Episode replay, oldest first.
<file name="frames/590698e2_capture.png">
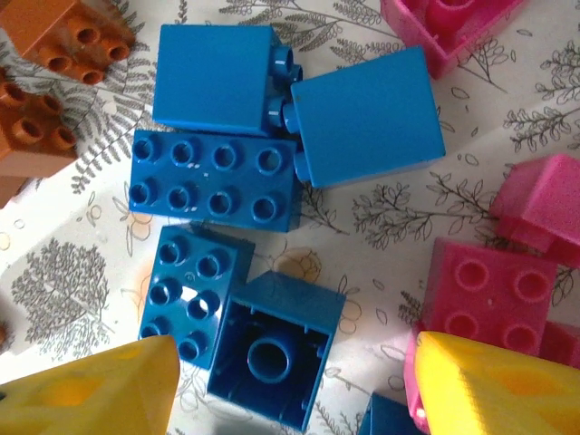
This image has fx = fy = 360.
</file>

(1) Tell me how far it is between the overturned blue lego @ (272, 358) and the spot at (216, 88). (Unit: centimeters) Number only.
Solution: 8.5
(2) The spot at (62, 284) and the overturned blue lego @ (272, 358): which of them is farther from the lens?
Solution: spot at (62, 284)
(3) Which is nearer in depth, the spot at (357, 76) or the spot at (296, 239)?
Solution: spot at (357, 76)
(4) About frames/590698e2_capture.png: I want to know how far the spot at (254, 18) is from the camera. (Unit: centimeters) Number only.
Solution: 13.9
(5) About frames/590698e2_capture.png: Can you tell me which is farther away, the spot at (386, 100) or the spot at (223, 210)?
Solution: spot at (223, 210)
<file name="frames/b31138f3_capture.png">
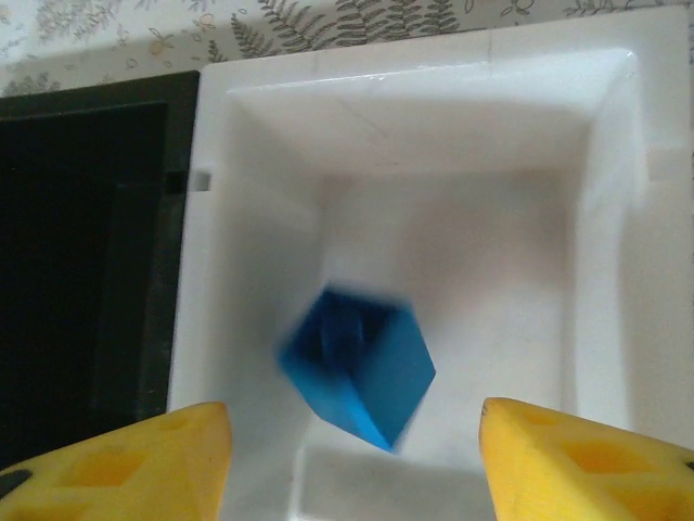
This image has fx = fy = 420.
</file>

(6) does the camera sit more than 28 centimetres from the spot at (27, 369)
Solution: no
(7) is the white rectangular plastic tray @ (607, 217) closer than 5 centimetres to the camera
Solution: no
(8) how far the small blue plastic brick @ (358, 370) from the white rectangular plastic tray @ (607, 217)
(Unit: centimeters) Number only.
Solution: 7.7
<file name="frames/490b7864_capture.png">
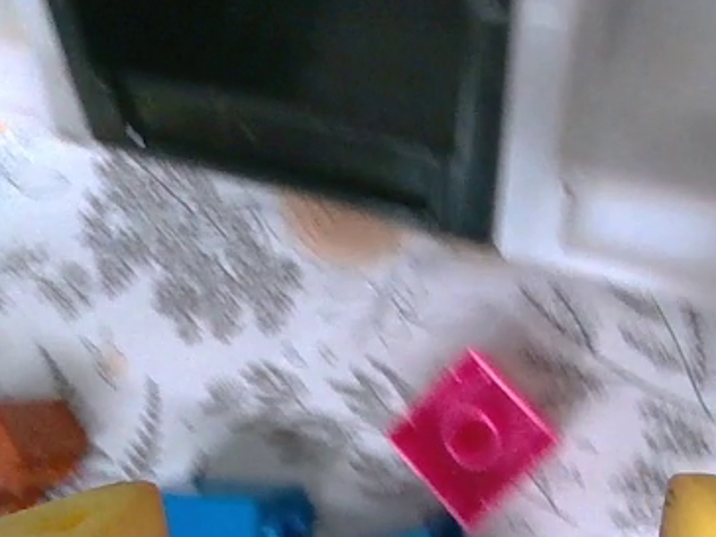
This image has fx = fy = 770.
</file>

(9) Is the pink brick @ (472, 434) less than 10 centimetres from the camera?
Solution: no
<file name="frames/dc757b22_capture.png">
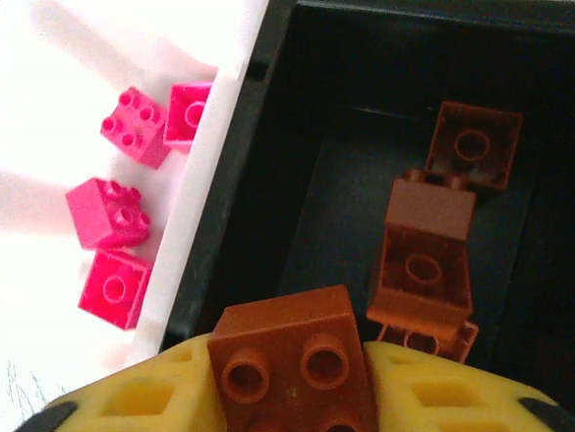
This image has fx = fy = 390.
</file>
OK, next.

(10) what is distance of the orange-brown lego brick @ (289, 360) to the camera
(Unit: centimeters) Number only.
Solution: 8.0
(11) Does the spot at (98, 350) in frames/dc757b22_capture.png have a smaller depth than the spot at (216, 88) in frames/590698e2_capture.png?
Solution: no
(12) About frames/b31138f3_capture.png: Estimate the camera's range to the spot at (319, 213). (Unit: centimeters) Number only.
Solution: 18.3
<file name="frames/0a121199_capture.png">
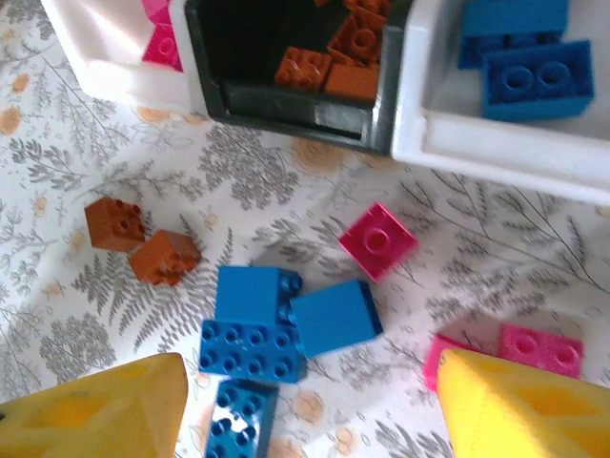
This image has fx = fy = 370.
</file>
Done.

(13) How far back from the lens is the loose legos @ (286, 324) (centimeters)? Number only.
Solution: 20.9
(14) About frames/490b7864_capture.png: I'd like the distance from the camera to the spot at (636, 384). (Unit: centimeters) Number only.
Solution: 19.9
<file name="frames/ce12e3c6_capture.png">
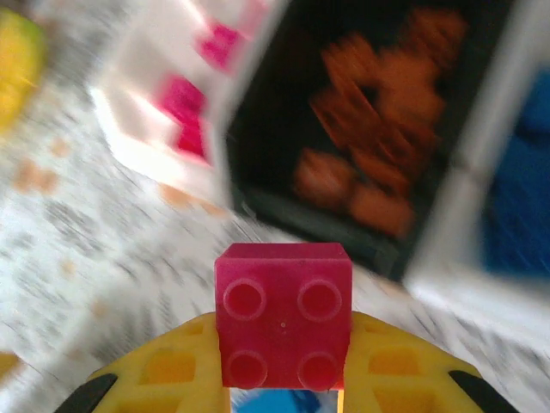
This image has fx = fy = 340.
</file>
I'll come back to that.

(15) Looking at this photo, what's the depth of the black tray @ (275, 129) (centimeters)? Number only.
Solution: 21.7
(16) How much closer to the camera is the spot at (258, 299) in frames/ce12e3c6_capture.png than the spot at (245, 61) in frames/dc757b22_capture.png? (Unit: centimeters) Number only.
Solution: 4.9
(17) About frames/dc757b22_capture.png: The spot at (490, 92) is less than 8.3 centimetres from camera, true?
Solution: no
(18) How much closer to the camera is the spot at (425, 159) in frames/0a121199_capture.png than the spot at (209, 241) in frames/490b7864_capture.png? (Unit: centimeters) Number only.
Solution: 5.5
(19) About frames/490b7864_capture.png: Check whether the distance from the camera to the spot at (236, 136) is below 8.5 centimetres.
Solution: no
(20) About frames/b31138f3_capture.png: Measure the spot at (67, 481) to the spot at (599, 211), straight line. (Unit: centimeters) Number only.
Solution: 13.1
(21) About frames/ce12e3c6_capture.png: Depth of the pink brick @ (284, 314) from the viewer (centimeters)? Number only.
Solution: 7.6
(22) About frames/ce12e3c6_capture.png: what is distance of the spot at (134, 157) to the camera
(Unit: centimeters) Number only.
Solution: 26.1
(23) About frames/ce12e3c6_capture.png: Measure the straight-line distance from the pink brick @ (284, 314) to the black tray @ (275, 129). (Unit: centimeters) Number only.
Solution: 15.9
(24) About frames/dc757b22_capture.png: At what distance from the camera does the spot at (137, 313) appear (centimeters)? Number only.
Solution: 18.7
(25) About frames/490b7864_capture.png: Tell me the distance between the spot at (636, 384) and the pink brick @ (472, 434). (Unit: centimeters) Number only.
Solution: 4.7
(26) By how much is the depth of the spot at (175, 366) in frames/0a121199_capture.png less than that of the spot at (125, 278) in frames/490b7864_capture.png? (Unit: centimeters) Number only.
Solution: 16.5
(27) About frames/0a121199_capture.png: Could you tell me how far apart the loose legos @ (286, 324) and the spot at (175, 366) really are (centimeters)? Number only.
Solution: 12.5
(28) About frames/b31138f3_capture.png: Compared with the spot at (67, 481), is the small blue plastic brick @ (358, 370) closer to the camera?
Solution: no
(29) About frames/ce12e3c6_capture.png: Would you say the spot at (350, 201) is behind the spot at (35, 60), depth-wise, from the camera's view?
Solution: no
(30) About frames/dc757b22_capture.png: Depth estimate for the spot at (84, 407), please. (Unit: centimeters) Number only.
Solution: 6.2
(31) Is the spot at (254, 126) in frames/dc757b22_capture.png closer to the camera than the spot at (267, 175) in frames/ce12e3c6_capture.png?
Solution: yes
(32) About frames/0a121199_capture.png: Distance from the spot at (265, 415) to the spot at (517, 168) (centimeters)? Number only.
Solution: 18.4
